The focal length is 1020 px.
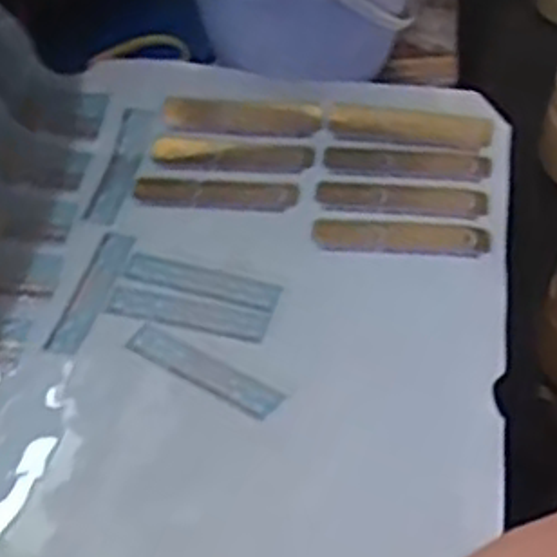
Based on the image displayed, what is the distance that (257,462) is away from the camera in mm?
457

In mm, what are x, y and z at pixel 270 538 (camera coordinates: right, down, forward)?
(-4, 113, 447)

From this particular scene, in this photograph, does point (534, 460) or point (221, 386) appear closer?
point (221, 386)

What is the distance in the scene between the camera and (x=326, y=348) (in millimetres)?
491

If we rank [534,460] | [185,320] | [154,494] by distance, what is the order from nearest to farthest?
[154,494], [185,320], [534,460]

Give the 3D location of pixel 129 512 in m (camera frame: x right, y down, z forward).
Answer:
(-0.065, 0.102, 0.443)

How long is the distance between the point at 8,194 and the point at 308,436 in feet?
0.728

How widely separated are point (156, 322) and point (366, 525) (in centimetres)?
14.3

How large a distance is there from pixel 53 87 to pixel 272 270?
0.184 meters

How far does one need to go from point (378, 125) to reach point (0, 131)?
0.701ft

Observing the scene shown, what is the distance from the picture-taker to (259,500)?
0.451m

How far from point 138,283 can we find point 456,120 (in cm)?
20.1

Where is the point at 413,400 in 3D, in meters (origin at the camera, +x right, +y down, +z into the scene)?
(0.062, 0.056, 0.475)

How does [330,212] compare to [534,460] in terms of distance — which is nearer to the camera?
[330,212]

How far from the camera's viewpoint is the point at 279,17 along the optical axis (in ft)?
1.757

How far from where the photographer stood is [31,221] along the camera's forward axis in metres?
0.557

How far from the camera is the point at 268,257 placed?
53.1 centimetres

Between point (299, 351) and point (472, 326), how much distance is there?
8.7cm

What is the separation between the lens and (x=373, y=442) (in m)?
0.462

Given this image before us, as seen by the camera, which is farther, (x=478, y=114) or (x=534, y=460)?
(x=534, y=460)

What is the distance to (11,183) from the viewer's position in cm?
56.5

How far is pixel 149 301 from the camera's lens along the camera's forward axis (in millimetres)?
519

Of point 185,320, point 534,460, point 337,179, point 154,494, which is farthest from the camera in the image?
point 534,460
